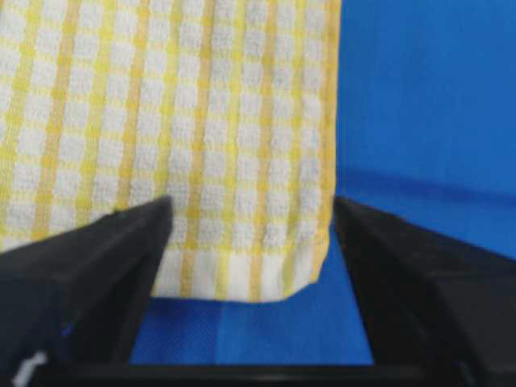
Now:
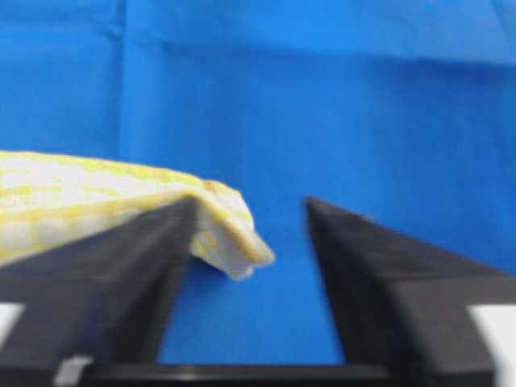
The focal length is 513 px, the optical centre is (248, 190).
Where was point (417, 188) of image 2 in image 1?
out of view
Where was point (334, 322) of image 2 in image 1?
on the gripper
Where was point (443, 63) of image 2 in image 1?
out of view
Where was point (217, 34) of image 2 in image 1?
out of view
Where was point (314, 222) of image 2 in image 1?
on the gripper
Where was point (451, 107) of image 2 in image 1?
out of view
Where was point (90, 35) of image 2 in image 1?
out of view
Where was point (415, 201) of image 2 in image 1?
out of view
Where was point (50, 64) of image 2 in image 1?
out of view
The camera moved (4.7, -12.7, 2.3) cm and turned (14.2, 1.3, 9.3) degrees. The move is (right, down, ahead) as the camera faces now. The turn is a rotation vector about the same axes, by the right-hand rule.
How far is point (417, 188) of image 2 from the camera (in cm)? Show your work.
In image 1: out of view, so can't triangulate
Estimated depth: about 29.9 cm
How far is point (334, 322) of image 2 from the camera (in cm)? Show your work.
In image 1: it moves with the camera, so can't triangulate
Estimated depth: about 13.5 cm
